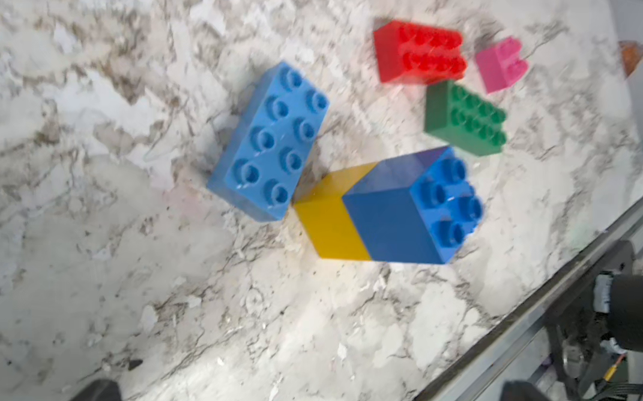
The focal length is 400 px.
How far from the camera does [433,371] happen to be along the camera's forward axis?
0.259 m

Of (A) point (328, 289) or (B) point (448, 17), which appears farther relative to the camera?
(B) point (448, 17)

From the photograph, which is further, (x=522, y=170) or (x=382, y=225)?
(x=522, y=170)

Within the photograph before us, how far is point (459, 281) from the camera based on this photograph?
0.282m

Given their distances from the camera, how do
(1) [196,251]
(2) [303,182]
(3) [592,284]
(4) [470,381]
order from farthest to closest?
1. (3) [592,284]
2. (4) [470,381]
3. (2) [303,182]
4. (1) [196,251]

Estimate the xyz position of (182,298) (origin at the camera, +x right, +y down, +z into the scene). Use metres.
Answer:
(-0.058, 0.038, 0.169)

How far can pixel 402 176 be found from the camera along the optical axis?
0.152m

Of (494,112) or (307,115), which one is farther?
(494,112)

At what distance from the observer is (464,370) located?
273 millimetres

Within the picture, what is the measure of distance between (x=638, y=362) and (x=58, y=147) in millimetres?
517

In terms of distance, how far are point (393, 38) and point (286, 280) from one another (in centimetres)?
14.7

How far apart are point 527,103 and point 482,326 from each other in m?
0.194

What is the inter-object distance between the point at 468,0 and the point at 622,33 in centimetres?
39.2

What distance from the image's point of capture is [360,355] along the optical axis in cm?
22.5

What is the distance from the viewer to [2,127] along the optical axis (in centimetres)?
13.4

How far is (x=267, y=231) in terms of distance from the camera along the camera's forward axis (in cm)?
19.6

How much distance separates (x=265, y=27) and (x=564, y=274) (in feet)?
1.078

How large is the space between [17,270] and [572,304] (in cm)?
37.8

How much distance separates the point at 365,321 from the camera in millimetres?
229

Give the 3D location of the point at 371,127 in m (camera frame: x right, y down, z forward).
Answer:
(0.030, -0.042, 0.244)

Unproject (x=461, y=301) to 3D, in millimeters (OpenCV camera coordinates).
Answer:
(93, 63, 282)

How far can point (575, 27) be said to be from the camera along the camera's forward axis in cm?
45.6

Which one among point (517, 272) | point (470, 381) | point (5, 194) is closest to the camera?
point (5, 194)
